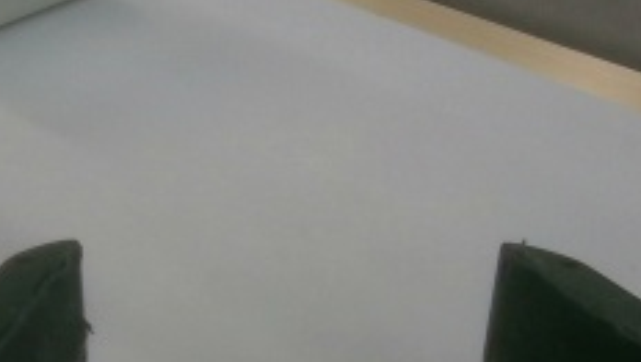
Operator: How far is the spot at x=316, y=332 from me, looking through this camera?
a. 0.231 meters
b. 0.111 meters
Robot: a
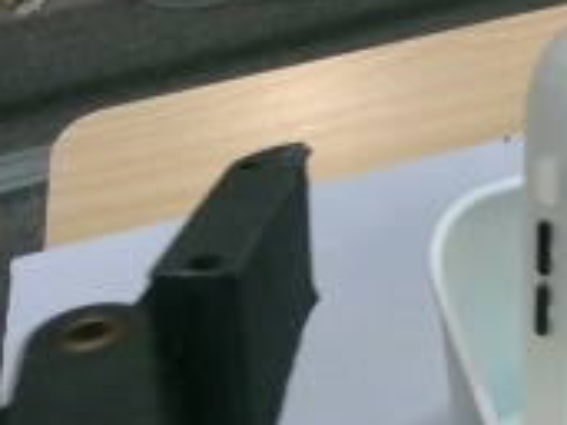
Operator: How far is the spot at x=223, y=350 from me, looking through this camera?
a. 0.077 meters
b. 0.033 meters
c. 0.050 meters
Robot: a
